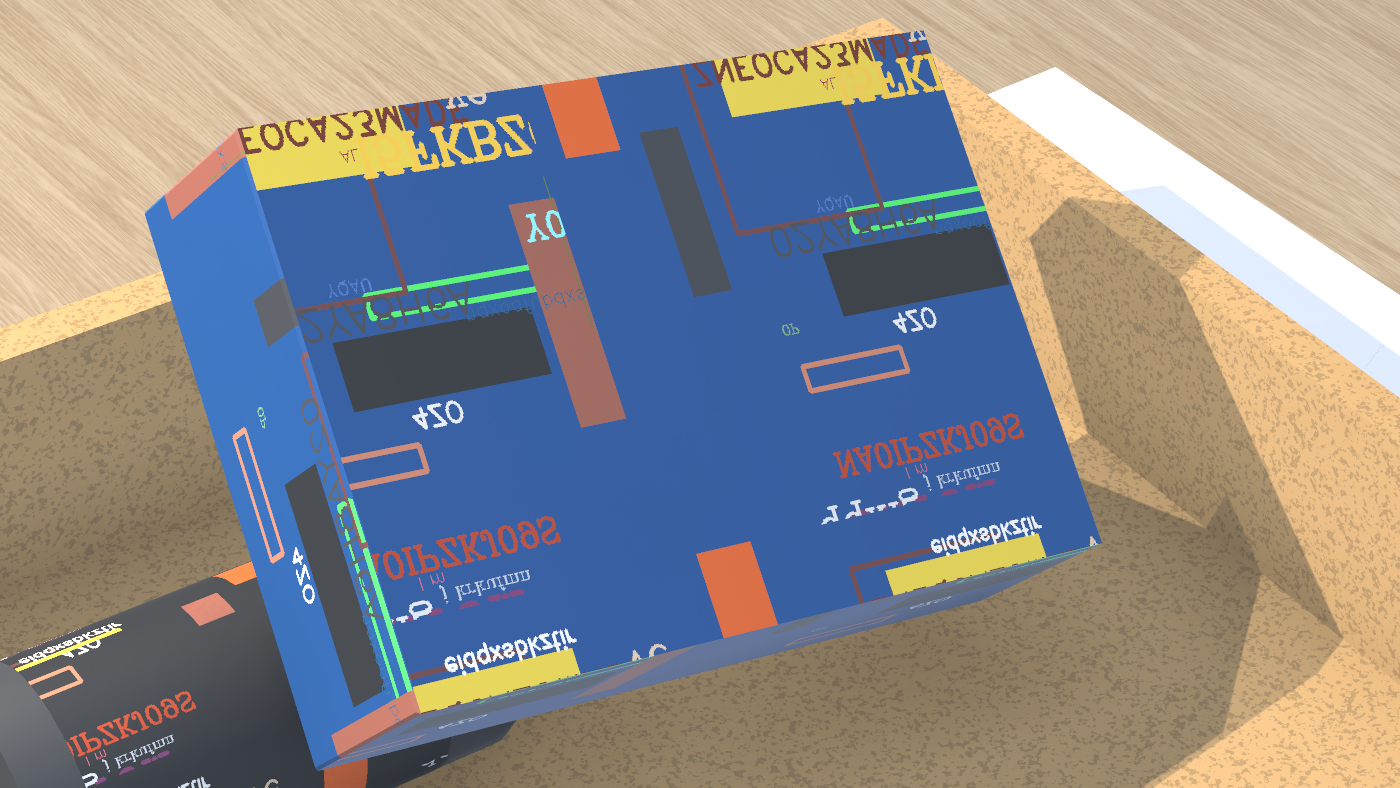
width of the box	15 cm
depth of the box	91 cm
